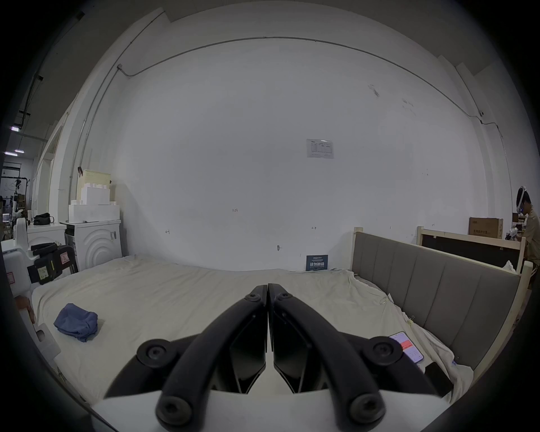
Prompt: Point column 161, row 101 — depth? In cm, please.
Response: About 120.4 centimetres.

Prompt: Depth difference? point column 180, row 268 vs. point column 146, row 320. In cm, please.
Response: That's about 64.1 centimetres.

Prompt: Depth of point column 295, row 157 from the viewer? In cm, please.
Response: I'd say 118.1 centimetres.

